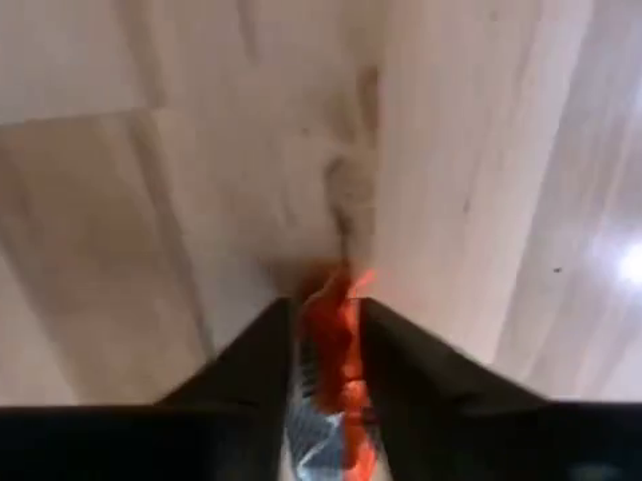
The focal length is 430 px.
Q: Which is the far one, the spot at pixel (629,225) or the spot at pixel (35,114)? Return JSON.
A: {"estimate": "spot at pixel (629,225)"}
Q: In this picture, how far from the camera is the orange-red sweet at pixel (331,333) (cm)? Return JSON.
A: {"estimate_cm": 10.3}
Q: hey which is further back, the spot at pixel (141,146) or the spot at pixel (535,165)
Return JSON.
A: {"estimate": "spot at pixel (535,165)"}
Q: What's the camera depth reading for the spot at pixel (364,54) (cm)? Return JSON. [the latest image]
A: {"estimate_cm": 8.8}
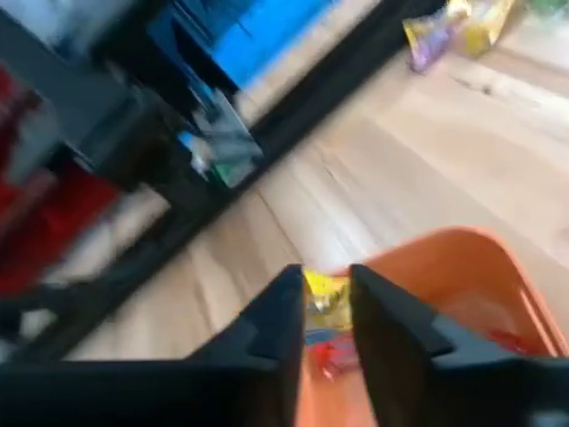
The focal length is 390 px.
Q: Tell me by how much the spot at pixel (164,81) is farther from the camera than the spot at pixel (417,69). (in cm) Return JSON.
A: {"estimate_cm": 45.4}
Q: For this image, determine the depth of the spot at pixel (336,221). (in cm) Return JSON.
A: {"estimate_cm": 31.4}
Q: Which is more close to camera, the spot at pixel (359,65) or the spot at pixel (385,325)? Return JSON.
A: {"estimate": "spot at pixel (385,325)"}
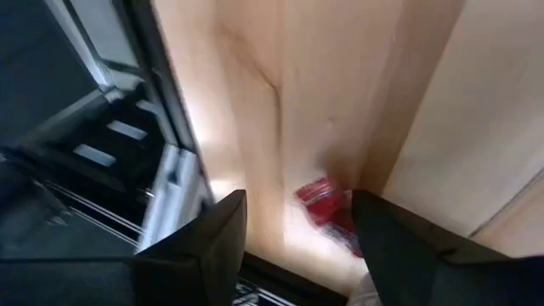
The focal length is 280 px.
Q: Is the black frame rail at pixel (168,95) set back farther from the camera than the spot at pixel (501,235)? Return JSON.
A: {"estimate": true}
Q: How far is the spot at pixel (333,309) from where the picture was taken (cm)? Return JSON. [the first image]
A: {"estimate_cm": 10.7}
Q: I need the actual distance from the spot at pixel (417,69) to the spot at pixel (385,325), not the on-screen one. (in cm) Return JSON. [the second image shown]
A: {"estimate_cm": 32.9}
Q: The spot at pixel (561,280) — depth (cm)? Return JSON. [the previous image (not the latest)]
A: {"estimate_cm": 19.7}
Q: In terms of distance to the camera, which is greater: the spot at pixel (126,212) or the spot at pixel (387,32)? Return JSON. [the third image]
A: {"estimate": "spot at pixel (126,212)"}
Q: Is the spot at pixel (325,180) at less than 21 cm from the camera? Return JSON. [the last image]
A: {"estimate": true}
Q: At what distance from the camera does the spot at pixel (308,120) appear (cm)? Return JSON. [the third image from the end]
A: {"estimate_cm": 9.2}
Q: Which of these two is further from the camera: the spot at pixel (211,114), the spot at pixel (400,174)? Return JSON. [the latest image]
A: {"estimate": "spot at pixel (211,114)"}
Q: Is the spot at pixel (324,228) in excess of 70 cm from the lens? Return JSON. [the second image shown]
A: {"estimate": false}
